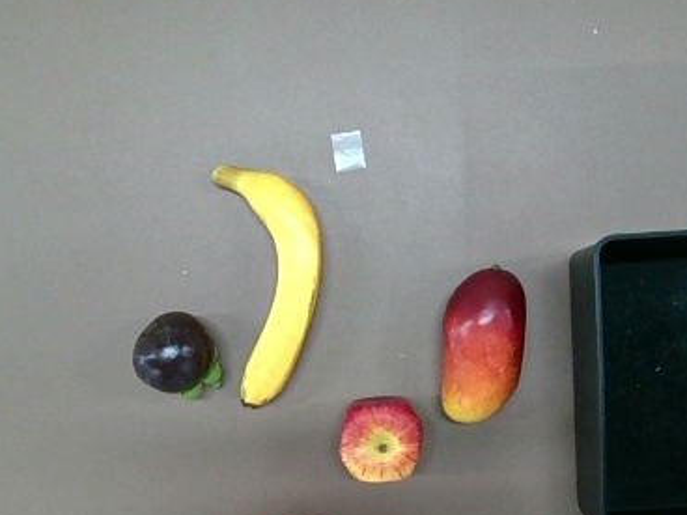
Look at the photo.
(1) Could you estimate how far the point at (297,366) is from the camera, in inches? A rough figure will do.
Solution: 23 inches
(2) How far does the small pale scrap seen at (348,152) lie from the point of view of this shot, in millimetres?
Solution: 590 millimetres
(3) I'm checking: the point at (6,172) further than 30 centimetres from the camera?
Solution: Yes
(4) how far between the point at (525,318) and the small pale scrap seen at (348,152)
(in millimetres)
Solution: 192 millimetres
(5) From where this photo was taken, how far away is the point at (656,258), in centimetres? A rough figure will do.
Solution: 58 centimetres
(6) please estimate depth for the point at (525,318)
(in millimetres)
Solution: 547 millimetres
